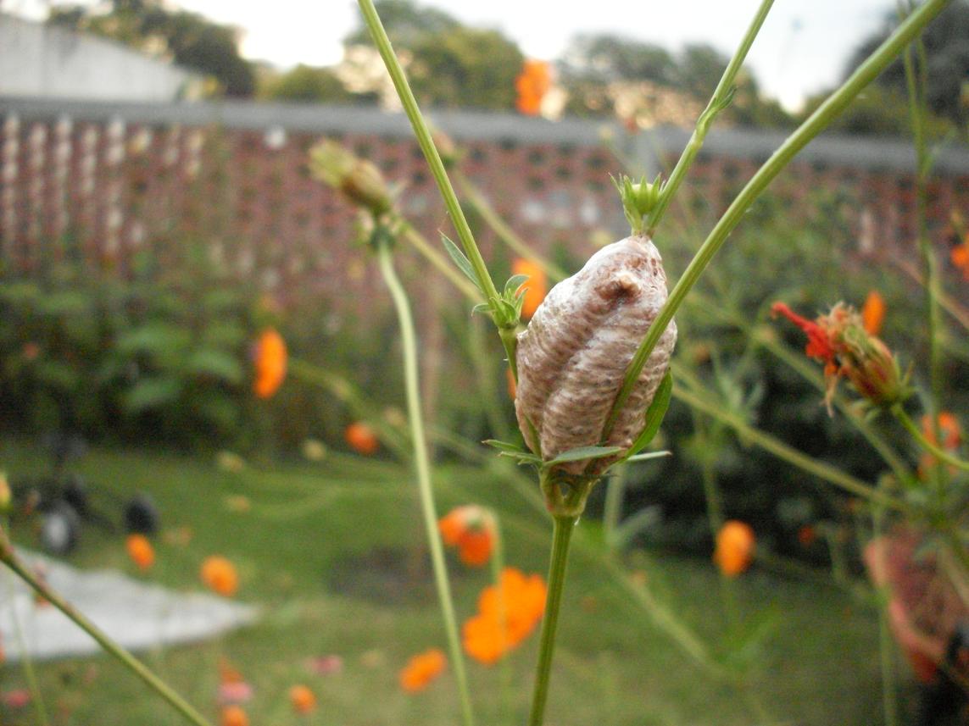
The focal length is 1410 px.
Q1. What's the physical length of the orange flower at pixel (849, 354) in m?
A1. approximately 0.024 m

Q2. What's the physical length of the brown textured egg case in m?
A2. approximately 0.026 m

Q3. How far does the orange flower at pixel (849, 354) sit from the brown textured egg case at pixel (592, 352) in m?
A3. approximately 0.071 m

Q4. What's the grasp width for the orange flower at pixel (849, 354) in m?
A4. approximately 0.012 m

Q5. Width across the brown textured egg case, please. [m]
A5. approximately 0.015 m

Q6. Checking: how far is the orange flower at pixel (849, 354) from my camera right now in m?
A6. approximately 0.208 m

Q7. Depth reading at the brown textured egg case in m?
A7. approximately 0.151 m

